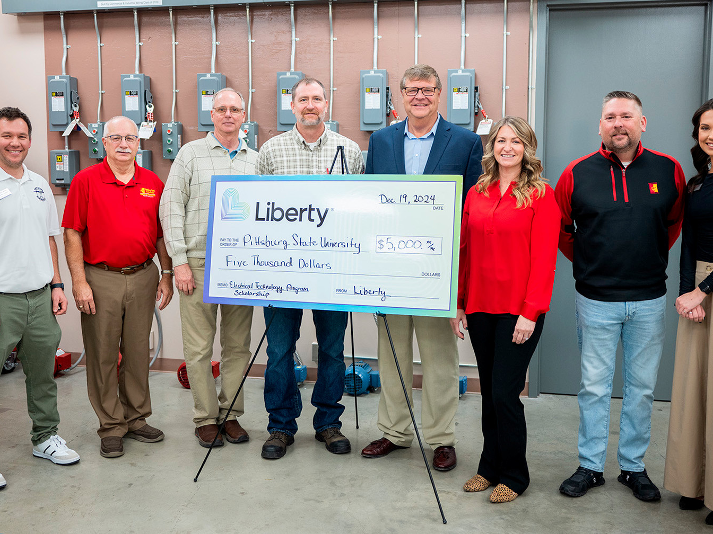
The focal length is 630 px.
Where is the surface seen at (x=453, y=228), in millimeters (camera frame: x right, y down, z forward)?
(399, -158, 2597)

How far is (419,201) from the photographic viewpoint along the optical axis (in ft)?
8.64

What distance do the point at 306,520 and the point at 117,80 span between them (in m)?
3.39

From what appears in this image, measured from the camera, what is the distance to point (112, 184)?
299 centimetres

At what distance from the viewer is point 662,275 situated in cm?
265

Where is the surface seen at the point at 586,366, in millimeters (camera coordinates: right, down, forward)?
(976, 425, 2707)

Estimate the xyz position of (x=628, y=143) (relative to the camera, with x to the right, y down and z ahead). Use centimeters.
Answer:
(109, -50, 257)

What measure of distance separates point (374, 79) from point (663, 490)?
2.77 meters

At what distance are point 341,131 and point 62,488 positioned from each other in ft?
8.82

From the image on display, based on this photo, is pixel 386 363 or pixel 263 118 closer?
pixel 386 363

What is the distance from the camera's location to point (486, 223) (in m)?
2.53

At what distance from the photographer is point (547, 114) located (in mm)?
4046

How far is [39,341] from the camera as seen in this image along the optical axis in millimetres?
2833

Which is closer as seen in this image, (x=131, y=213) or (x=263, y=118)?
(x=131, y=213)

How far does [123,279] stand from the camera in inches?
119

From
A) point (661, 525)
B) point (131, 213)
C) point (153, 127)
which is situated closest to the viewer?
point (661, 525)

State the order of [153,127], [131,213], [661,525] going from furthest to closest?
[153,127] → [131,213] → [661,525]

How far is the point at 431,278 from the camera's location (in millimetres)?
2613

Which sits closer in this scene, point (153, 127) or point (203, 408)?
point (203, 408)

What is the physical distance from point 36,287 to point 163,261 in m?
0.64

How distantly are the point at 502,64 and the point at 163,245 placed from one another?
237 cm

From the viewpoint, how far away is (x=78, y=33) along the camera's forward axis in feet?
14.5

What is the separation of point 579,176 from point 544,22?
5.50ft
